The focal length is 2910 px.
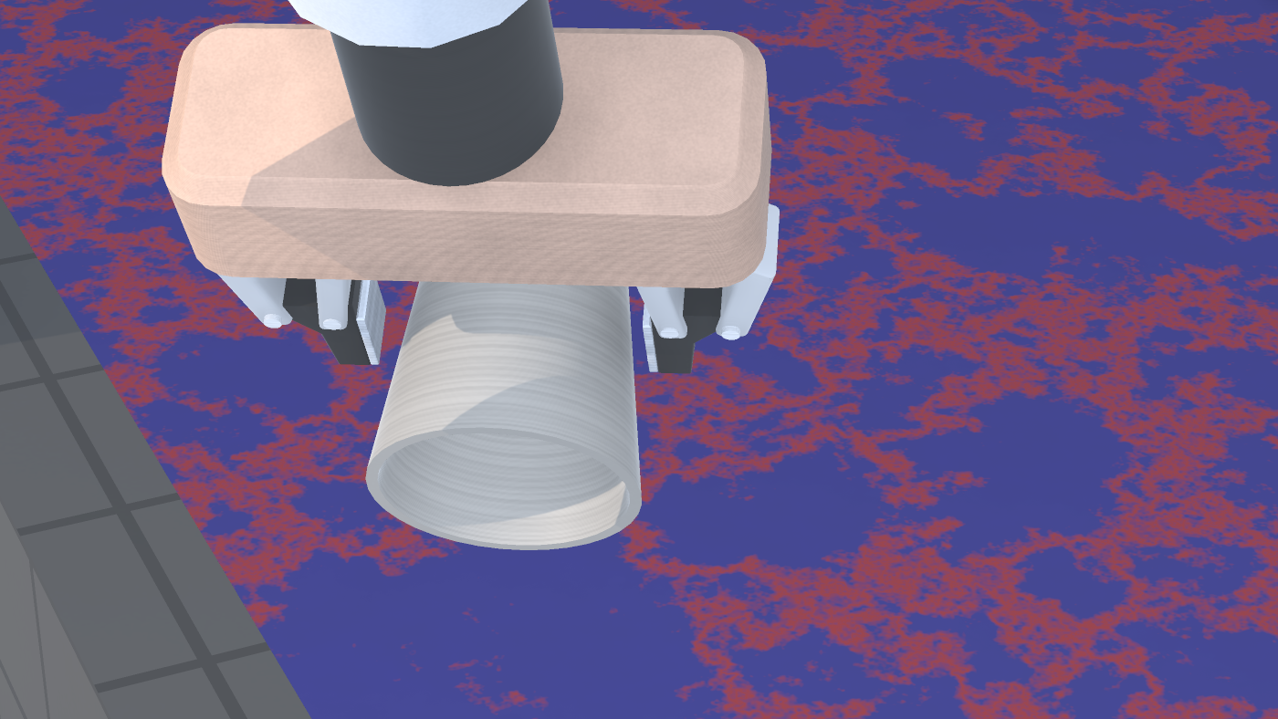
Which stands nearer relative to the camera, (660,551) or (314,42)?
(314,42)

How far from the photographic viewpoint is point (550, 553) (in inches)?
105.14

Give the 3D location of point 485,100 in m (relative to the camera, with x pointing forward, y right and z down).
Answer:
(0.610, -0.032, -0.054)

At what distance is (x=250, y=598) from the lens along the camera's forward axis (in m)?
2.604

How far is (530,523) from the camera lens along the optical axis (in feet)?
2.484

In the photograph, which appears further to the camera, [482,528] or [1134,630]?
[1134,630]

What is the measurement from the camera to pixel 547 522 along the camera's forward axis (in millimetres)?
756

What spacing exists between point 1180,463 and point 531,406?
7.166 feet

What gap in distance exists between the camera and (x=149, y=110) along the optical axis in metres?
3.486

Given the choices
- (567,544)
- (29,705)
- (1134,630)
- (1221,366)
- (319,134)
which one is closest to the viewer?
(29,705)

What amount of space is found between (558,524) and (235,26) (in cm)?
16.5

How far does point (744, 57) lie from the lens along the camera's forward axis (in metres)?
0.649

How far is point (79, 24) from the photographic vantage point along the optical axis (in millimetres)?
3709

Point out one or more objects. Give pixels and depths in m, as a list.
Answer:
- cup [518,388]: 0.705 m

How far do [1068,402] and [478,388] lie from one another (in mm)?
2257

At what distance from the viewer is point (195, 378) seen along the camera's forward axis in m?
2.940

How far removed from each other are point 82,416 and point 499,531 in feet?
1.270

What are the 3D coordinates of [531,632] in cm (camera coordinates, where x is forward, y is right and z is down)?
(256.2, -9.4, 24.1)
